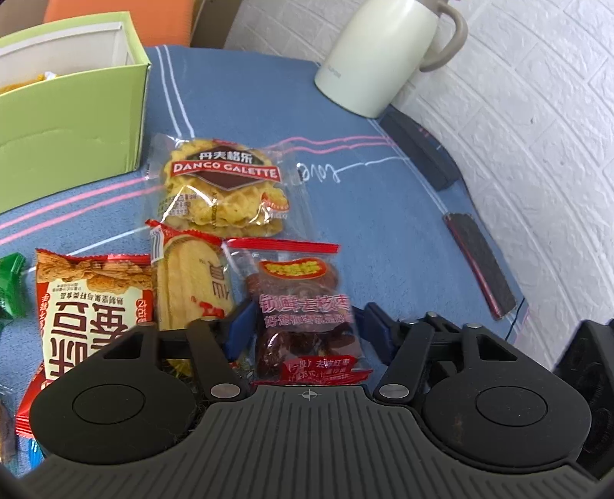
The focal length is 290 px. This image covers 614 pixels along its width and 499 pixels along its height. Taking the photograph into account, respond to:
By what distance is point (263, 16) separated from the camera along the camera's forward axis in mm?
664

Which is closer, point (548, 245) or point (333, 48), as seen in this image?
point (548, 245)

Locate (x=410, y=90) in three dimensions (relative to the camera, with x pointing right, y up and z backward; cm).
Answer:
(17.3, 26.7, -43.7)

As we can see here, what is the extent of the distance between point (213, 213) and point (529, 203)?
1.387ft

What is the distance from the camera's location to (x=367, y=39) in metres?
0.33

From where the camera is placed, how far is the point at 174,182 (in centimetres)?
17.3

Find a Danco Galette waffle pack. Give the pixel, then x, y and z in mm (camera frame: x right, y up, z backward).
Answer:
[223, 185], at (-60, 38, -183)

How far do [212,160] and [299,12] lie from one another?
65.0 centimetres

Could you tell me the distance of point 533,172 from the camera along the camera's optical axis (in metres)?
0.32

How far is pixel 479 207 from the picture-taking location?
0.41 meters

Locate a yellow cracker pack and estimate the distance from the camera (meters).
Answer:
(192, 280), 0.134 meters

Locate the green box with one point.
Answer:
[73,119]

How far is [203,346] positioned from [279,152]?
22.6 cm

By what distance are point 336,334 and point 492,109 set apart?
0.41 m

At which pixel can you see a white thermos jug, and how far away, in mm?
(383,53), 332 mm

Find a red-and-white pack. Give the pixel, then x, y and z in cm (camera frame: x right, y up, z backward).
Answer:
(93, 306), at (-10.1, -3.0, -10.0)

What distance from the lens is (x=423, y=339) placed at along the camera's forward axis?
8.8 cm

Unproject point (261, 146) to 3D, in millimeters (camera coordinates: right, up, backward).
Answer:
(-50, 94, -268)

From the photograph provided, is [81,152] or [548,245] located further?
[548,245]

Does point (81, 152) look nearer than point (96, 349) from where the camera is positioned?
No

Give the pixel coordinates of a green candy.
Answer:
[9, 284]

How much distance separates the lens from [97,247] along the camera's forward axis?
144 mm

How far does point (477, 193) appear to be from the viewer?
1.317ft
